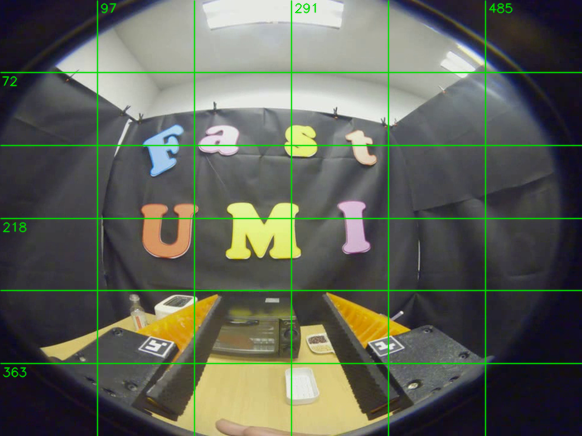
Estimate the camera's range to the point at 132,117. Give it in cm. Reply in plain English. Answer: The depth is 81.3cm.
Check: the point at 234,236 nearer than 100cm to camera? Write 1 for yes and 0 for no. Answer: 1
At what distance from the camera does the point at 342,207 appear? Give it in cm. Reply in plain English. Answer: The point at 342,207 sits about 94.3cm away.
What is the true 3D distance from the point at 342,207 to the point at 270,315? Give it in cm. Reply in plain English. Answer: I get 66.8cm.
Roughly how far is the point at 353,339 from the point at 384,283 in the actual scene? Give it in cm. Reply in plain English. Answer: Approximately 98.0cm.
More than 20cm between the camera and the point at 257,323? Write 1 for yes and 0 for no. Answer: 1
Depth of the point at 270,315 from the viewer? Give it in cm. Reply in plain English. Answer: The depth is 48.3cm.
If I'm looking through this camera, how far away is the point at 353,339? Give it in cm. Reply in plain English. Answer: I'd say 7.7cm.
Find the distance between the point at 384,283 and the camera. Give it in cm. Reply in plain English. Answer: It's about 88.1cm away.
